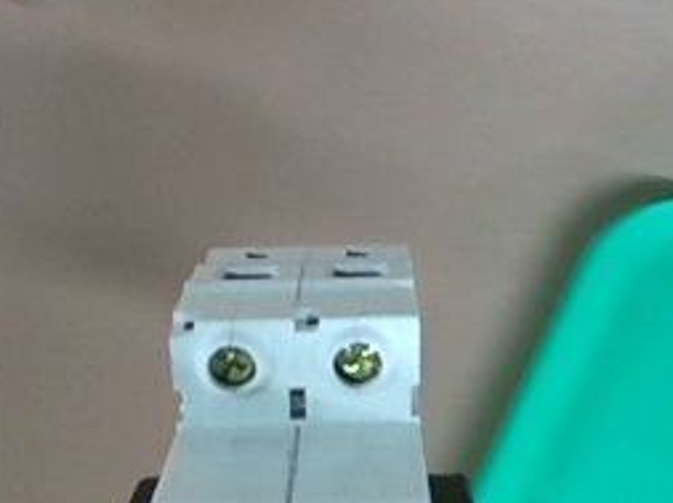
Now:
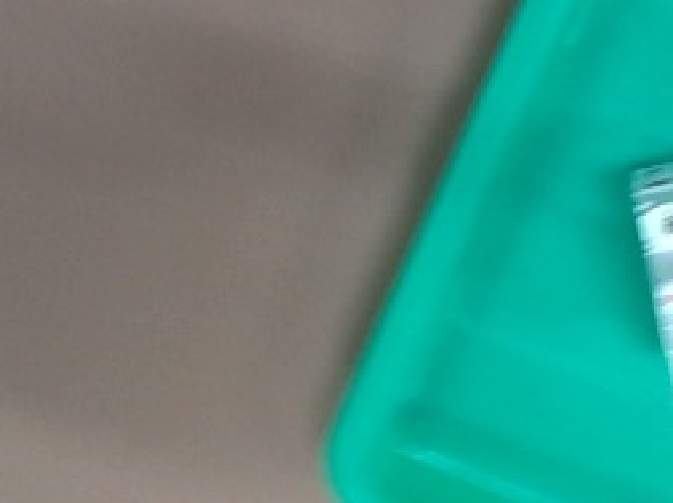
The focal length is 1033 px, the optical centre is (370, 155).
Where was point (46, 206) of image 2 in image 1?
[71, 474]
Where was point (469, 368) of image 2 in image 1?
out of view
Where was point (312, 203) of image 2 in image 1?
hidden
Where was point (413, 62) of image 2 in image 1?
[454, 329]
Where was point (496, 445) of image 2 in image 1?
out of view
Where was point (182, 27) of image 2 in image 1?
hidden
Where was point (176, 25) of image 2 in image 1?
hidden
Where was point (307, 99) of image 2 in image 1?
hidden
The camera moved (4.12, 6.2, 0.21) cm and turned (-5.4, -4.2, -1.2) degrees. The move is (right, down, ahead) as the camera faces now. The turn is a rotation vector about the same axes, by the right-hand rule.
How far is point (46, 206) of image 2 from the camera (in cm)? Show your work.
Match in image 1: (71, 474)
Lens distortion: small
Corrected for the turn = (71, 474) rotated by (5.4, 4.2, 1.2) degrees = (152, 360)
Disparity in y = 360 - 206 = 154 px
Pixels from centre = 360 - 155 = 205 px
Depth = (focal length * move down - pixels from centre * move ahead) / disparity = (1033 * 6.2 - 205 * 0.21) / 154 = (6404.6 - 43.05) / 154 = 6361.55 / 154 = 41.3 cm
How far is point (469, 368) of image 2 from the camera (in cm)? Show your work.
Match in image 1: out of view, so can't triangulate
Depth: about 40.6 cm
